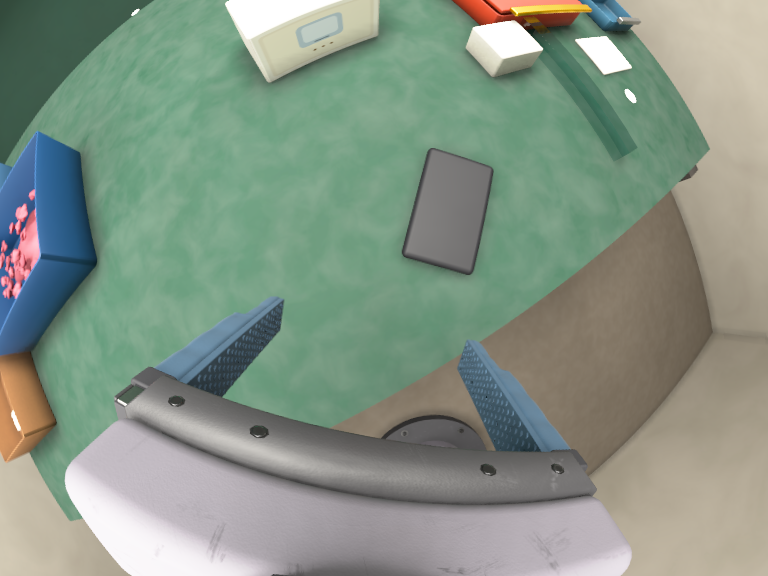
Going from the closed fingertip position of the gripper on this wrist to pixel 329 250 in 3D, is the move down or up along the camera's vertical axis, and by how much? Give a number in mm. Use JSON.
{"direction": "up", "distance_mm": 75}

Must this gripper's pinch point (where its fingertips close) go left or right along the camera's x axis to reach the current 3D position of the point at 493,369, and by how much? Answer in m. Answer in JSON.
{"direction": "right", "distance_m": 0.070}

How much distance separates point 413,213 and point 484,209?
0.277ft

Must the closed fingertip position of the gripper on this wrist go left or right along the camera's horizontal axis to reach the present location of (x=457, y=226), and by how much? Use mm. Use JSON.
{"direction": "right", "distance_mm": 90}

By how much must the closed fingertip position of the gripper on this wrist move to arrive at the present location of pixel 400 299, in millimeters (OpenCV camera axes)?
(26, -20, 135)

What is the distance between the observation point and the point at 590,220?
351mm

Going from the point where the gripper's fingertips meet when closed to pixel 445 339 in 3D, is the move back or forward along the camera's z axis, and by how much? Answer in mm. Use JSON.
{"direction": "forward", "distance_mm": 136}

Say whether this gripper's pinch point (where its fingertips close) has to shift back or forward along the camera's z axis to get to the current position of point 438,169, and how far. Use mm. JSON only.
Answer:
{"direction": "forward", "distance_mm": 125}

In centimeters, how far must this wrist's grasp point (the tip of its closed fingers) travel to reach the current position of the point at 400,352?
14.2

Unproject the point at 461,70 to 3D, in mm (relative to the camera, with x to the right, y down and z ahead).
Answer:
(112, -313, 350)

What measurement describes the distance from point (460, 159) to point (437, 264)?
0.430ft

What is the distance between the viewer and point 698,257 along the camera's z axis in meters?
1.123

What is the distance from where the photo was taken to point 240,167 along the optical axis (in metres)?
0.337

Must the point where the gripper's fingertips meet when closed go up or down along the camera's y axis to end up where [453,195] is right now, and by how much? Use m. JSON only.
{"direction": "up", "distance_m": 0.139}

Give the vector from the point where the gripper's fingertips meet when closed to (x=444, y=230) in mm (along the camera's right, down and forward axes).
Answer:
(75, -97, 124)

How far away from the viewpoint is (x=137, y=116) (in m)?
0.332

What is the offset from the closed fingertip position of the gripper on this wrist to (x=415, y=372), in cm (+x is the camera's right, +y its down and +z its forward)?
(4.4, 6.4, 13.4)

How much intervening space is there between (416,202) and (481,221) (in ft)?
0.256

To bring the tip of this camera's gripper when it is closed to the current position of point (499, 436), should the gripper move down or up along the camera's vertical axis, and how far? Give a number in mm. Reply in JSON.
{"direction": "down", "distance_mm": 38}

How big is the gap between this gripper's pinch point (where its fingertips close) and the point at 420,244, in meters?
0.154
